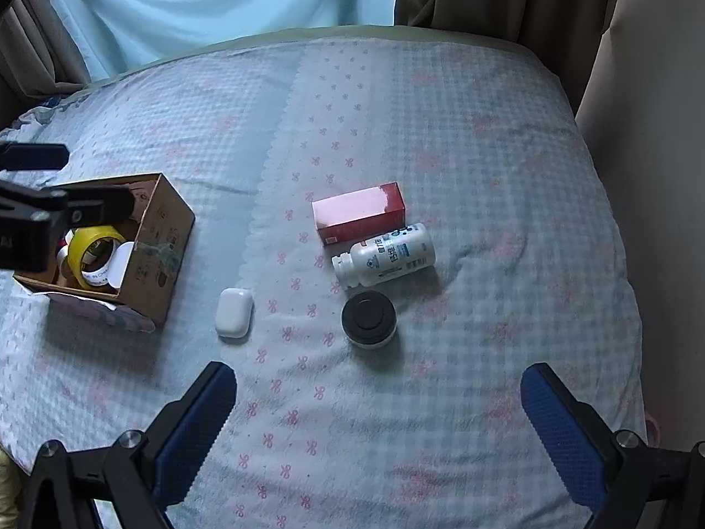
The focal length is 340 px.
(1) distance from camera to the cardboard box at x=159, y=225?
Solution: 34.3 cm
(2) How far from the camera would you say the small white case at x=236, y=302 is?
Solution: 35.9 cm
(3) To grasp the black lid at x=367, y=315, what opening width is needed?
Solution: 5.1 cm
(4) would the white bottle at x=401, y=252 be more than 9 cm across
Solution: No
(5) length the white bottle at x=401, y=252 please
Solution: 10.2 cm
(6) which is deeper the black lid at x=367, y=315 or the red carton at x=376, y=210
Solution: The red carton
